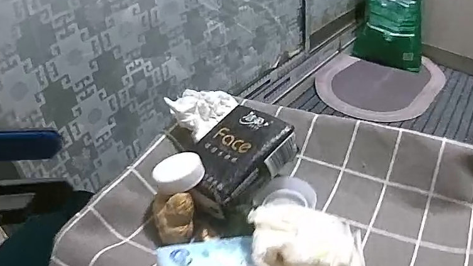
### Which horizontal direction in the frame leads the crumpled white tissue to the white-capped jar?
Left.

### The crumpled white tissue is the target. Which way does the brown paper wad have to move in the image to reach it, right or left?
Right.

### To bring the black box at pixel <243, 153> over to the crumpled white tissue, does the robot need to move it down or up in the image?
Down.

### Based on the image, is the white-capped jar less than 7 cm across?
Yes.

